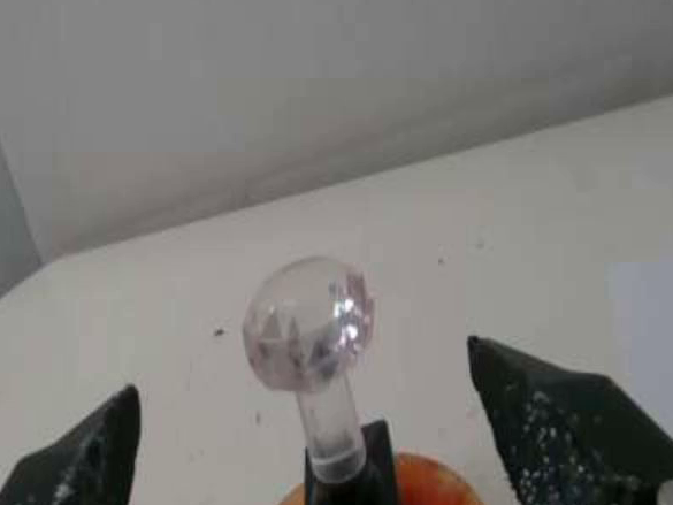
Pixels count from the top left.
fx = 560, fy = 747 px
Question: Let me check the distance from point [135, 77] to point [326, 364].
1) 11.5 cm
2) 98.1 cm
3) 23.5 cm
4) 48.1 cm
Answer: 4)

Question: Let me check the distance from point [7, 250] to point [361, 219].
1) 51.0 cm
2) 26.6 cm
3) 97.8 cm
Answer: 1)

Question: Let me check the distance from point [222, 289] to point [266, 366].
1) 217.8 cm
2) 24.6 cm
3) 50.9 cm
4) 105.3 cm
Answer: 2)

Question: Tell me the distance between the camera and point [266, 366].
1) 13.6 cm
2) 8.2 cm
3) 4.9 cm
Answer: 1)

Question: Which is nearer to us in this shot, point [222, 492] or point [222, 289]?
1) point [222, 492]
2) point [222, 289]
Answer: 1)

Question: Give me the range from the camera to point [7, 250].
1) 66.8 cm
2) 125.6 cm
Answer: 1)

